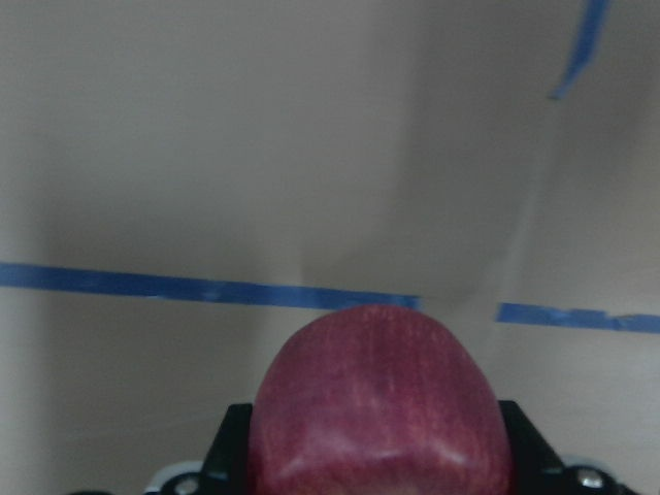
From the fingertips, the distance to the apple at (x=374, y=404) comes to 27 mm.
